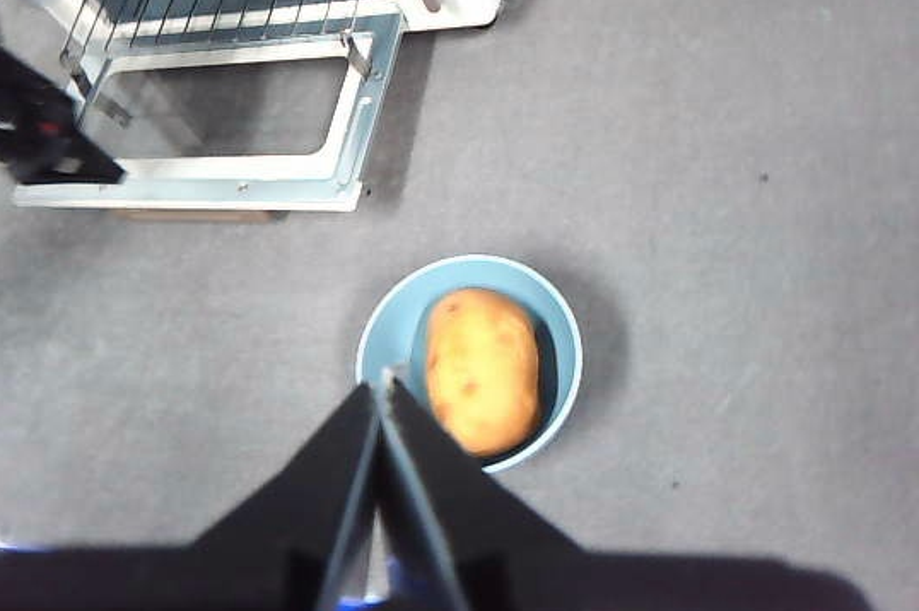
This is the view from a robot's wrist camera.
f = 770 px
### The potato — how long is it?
About 3.4 inches, I think.

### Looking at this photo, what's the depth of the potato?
15.7 inches, roughly.

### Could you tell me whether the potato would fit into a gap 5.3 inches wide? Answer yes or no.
yes

